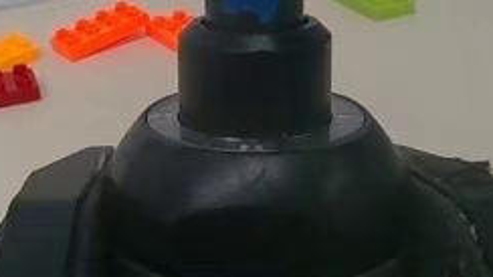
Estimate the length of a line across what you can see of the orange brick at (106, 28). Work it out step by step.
Real size ~ 6.5 cm
Endpoints: (56, 51), (145, 11)
Size in pixels = sqrt((145 - 56)**2 + (51 - 11)**2) = 98 px
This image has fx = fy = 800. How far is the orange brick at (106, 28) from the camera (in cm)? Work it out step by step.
Depth = focal length * real size / size in pixels = 800 * 6.5 / 98 = 53.1 cm
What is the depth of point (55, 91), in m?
0.47
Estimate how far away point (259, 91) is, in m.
0.08
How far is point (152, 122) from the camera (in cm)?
8.8
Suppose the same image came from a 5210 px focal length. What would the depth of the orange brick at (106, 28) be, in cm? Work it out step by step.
Depth = focal length * real size / size in pixels = 5210 * 6.5 / 98 = 345.6 cm
